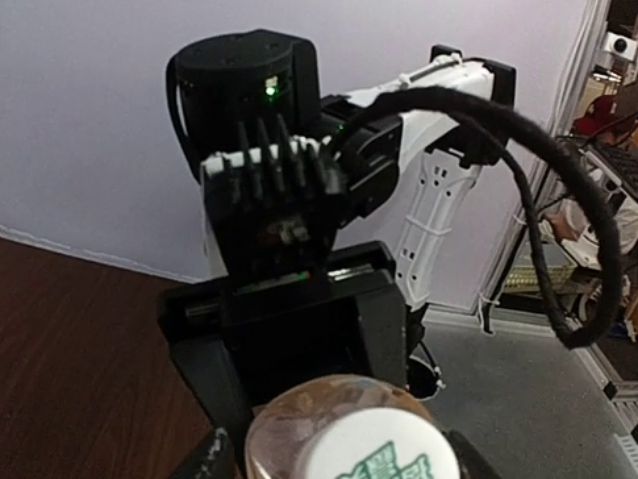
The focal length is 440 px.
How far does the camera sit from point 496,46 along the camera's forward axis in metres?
0.615

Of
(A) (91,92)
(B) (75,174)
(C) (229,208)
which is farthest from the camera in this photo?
(B) (75,174)

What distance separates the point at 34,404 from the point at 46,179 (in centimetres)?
44.2

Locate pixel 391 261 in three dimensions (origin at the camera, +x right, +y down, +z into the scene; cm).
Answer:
(3.0, 0.9, 18.1)

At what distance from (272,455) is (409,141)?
280 millimetres

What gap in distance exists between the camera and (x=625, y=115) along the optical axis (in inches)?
23.12

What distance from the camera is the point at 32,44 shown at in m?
0.599

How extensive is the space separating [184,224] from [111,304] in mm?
193

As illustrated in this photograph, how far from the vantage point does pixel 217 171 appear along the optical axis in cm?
12.8

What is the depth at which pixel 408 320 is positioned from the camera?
529mm

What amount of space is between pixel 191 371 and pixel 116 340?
49.1cm

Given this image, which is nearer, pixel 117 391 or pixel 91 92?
pixel 117 391

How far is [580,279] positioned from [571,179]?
4.551 feet

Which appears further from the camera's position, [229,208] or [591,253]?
[591,253]

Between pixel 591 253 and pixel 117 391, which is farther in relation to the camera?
pixel 591 253

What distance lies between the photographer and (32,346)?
1.649 feet

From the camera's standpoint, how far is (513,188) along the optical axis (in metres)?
0.723

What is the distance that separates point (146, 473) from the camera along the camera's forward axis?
0.404m

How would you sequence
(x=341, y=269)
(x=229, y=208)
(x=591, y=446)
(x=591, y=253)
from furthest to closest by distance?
(x=591, y=253) > (x=591, y=446) > (x=341, y=269) > (x=229, y=208)

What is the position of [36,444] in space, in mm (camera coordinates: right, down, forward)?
(-310, 226, 384)

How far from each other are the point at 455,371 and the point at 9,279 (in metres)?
0.739

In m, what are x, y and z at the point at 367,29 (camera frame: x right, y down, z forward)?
(0.072, -0.313, 0.609)

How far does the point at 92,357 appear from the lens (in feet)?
1.719
